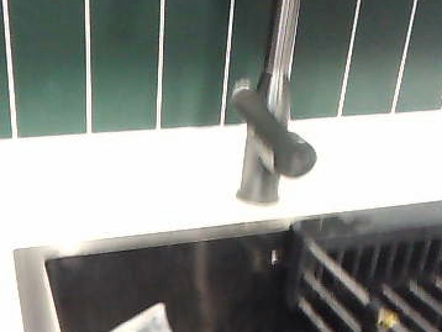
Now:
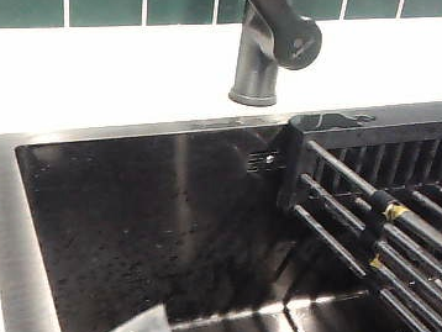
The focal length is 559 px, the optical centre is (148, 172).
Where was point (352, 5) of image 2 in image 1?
[349, 103]
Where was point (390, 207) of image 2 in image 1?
[382, 319]
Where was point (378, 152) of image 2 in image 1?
[374, 252]
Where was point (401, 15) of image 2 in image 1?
[396, 110]
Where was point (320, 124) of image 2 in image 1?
[320, 228]
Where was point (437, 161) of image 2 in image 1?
[431, 257]
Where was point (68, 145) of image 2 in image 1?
[91, 256]
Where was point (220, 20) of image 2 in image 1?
[227, 120]
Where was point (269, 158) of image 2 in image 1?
[274, 256]
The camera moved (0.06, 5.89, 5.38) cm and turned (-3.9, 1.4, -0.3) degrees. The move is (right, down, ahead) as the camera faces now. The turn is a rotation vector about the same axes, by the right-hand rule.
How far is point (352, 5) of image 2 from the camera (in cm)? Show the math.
Same point in image 1: (349, 103)
Lens distortion: small
With the camera's turn undone = (349, 103) rotated by (3.9, -1.4, 0.3) degrees = (336, 66)
Parallax in y = 66 - 5 = 61 px
Pixels from centre = 66 - 172 = -106 px
Depth = (focal length · move down - pixels from centre · move ahead) / parallax = (559 · 5.89 - (-106) · 5.38) / 61 = (3292.51 - (-570.28)) / 61 = 3862.79 / 61 = 63.3 cm
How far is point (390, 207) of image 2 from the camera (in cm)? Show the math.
Same point in image 1: (382, 319)
Lens distortion: small
With the camera's turn undone = (382, 319) rotated by (3.9, -1.4, 0.3) degrees = (362, 279)
Parallax in y = 279 - 207 = 72 px
Pixels from centre = 279 - 172 = 107 px
Depth = (focal length · move down - pixels from centre · move ahead) / parallax = (559 · 5.89 - 107 · 5.38) / 72 = (3292.51 - 575.66) / 72 = 2716.85 / 72 = 37.7 cm
